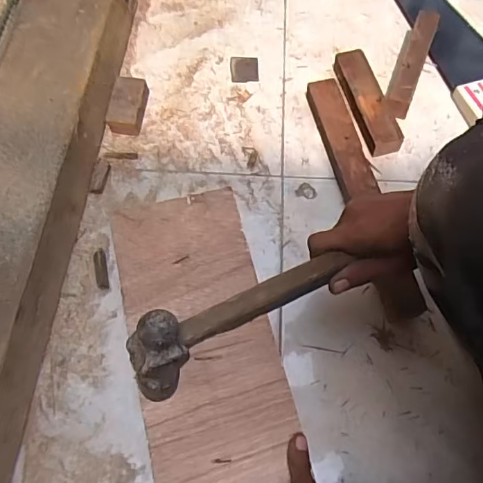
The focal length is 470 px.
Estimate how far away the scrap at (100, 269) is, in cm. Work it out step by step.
Edges: (98, 248), (103, 290)
Actual size ≈ 5.2 cm
Apparent size = √((103 - 98)² + (290 - 248)²) = 42 px
Distance = focal length · actual size / apparent size = 470 · 5.2 / 42 = 58.2 cm
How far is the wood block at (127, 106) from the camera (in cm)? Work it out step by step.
Edges: (134, 77), (120, 135)
Actual size ≈ 8.3 cm
Apparent size = √((134 - 120)² + (135 - 77)²) = 60 px
Distance = focal length · actual size / apparent size = 470 · 8.3 / 60 = 65.0 cm
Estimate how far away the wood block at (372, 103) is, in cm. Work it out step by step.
Edges: (345, 52), (391, 154)
Actual size ≈ 15.8 cm
Apparent size = √((391 - 345)² + (154 - 52)²) = 112 px
Distance = focal length · actual size / apparent size = 470 · 15.8 / 112 = 66.3 cm
